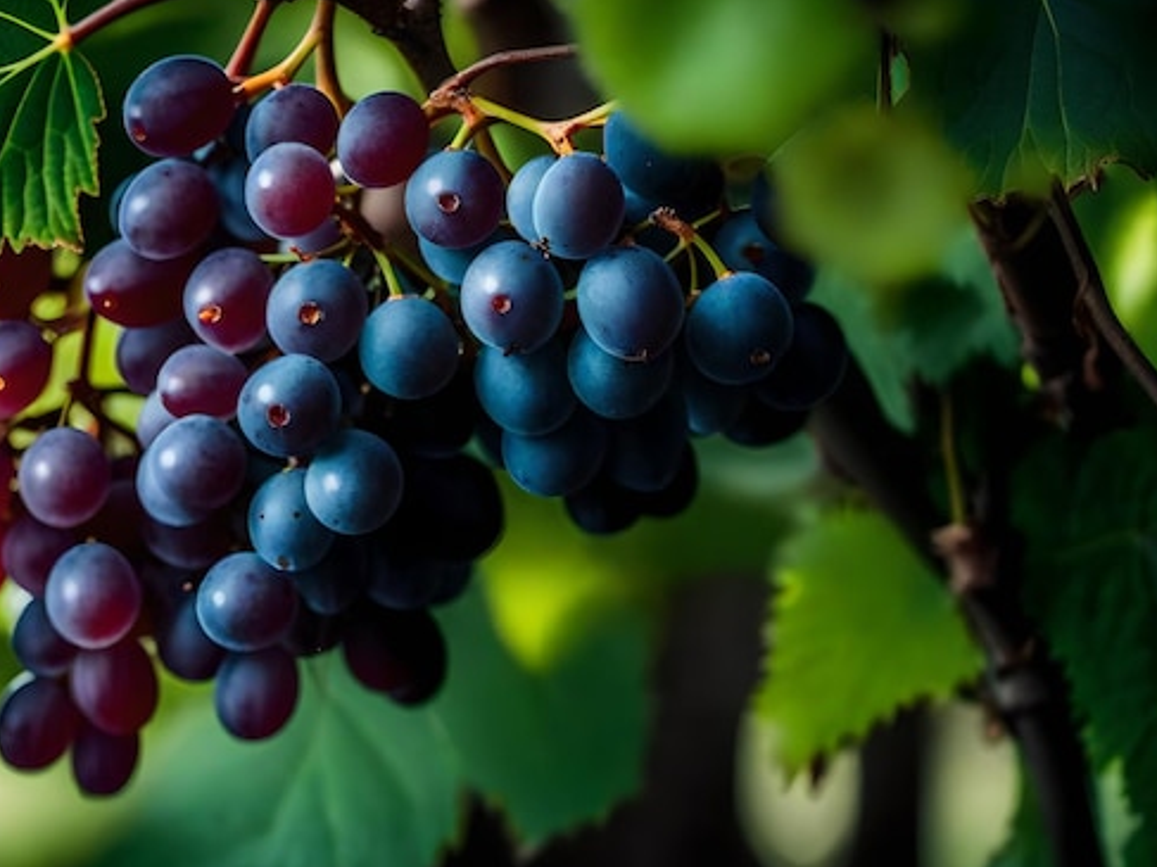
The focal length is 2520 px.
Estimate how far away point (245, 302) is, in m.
0.455
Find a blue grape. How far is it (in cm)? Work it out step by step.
Pixel: (511, 298)
Opposite edges: (497, 243), (528, 350)
Apparent span = √((528 − 497)² + (350 − 243)²) = 111 px
Physical span ≈ 1.9 cm
Depth = focal length × physical span ÷ apparent span = 2520 × 1.9 ÷ 111 = 43.1 cm
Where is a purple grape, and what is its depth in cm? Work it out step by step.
Pixel: (179, 105)
Opposite edges: (124, 129), (231, 81)
Apparent span = √((231 − 124)² + (129 − 81)²) = 117 px
Physical span ≈ 2.0 cm
Depth = focal length × physical span ÷ apparent span = 2520 × 2.0 ÷ 117 = 43.1 cm
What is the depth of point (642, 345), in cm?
42.1
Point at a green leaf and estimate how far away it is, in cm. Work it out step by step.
Pixel: (854, 637)
Opposite edges: (804, 768), (892, 526)
Apparent span = √((892 − 804)² + (768 − 526)²) = 258 px
Physical span ≈ 6.5 cm
Depth = focal length × physical span ÷ apparent span = 2520 × 6.5 ÷ 258 = 63.5 cm
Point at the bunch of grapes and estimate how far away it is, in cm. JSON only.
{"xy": [331, 397], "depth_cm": 44.5}
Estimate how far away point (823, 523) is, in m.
0.646
